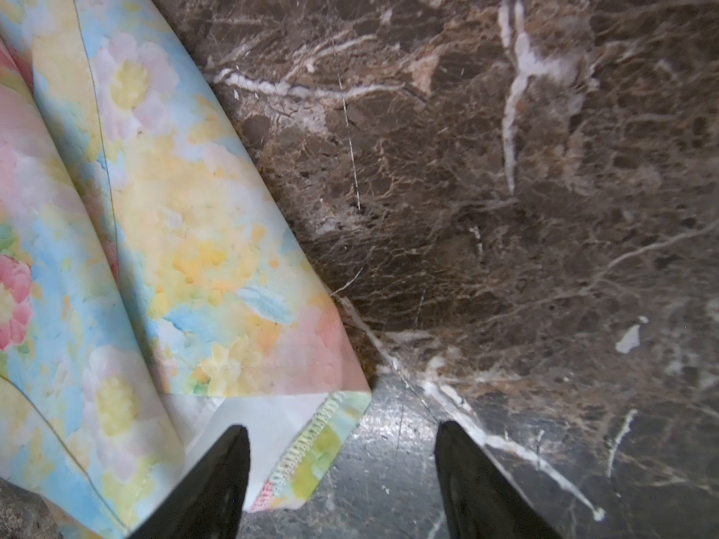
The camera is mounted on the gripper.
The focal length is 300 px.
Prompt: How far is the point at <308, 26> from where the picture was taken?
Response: 14.3 cm

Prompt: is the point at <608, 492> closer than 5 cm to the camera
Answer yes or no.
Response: No

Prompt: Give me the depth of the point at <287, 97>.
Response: 14.8 cm

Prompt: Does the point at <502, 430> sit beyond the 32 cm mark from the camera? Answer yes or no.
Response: No

